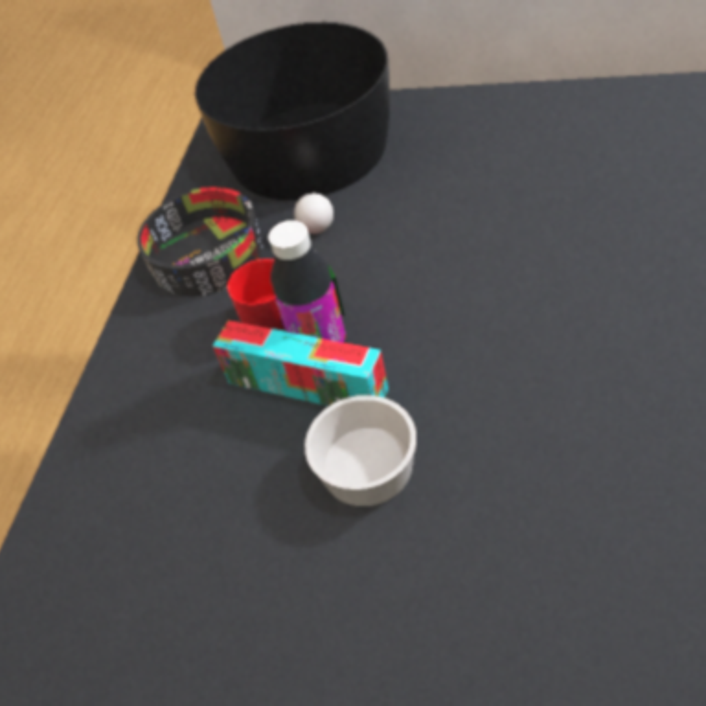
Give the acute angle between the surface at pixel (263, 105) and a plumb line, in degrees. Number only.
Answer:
13
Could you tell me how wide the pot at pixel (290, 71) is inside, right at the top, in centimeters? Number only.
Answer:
20.8
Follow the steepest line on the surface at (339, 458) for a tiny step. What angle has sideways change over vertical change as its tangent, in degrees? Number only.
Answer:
89
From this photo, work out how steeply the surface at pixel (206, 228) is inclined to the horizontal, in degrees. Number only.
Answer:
2
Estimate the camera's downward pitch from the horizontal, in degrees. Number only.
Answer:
49
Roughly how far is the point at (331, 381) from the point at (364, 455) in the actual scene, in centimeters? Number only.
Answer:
6.6
